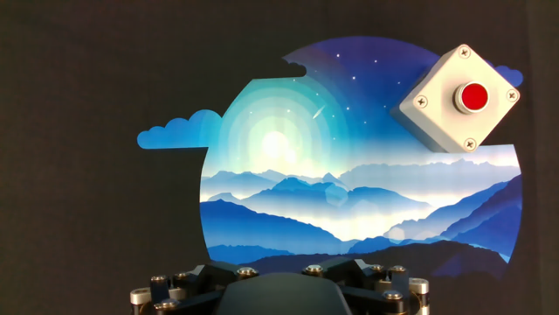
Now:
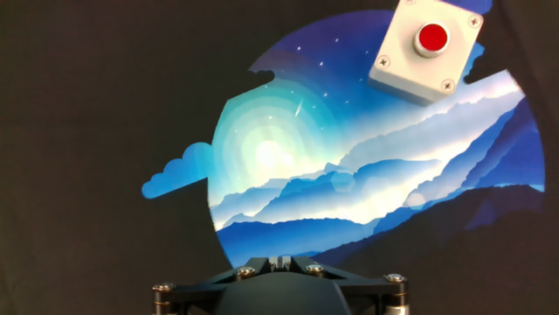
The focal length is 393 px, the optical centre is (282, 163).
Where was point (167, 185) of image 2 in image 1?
[164, 141]
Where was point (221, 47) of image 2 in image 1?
[264, 26]
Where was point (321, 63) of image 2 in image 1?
[354, 77]
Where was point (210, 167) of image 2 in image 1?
[214, 138]
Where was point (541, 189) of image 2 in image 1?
[507, 260]
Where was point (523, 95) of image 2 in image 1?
[520, 172]
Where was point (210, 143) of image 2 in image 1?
[221, 115]
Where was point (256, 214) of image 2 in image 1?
[244, 199]
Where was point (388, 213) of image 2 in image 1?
[367, 238]
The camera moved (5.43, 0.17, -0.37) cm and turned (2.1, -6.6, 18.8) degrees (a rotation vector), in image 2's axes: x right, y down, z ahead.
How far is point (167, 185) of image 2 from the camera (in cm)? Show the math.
Same point in image 1: (164, 141)
Lens distortion: small
With the camera's turn undone = (164, 141) rotated by (-2.1, 6.6, -18.8) degrees = (213, 186)
Shift in x = 213 - 167 = 46 px
Pixels from centre = 213 - 282 = -69 px
Depth = (focal length · move right - pixels from centre · move ahead) / shift = (393 · 5.43 - (-69) · (-0.37)) / 46 = (2133.99 - 25.53) / 46 = 2108.46 / 46 = 45.8 cm
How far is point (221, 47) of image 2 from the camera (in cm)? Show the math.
Same point in image 1: (264, 26)
Lens distortion: small
With the camera's turn undone = (264, 26) rotated by (-2.1, 6.6, -18.8) degrees = (268, 48)
Shift in x = 268 - 221 = 47 px
Pixels from centre = 268 - 282 = -14 px
Depth = (focal length · move right - pixels from centre · move ahead) / shift = (393 · 5.43 - (-14) · (-0.37)) / 47 = (2133.99 - 5.18) / 47 = 2128.81 / 47 = 45.3 cm
